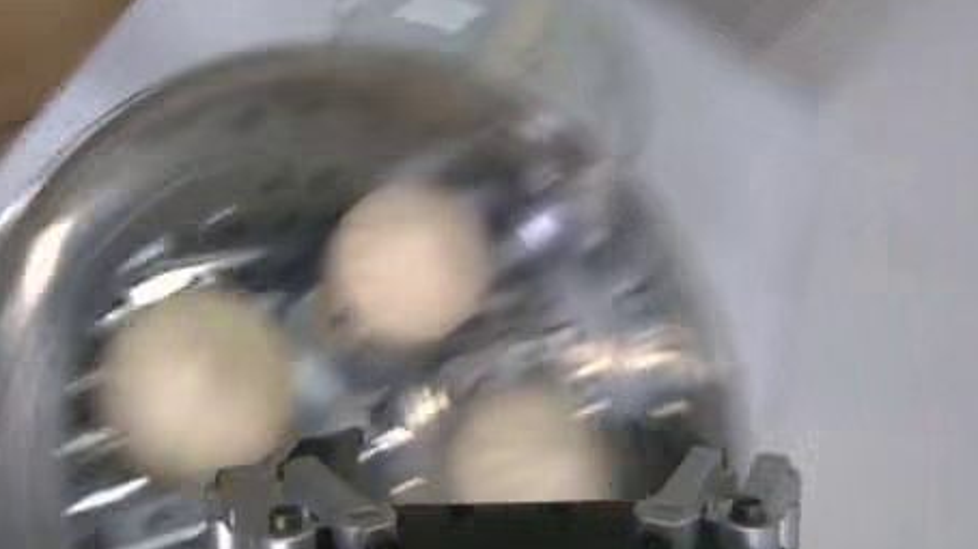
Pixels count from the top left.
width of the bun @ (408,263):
0.08 m
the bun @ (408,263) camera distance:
0.34 m
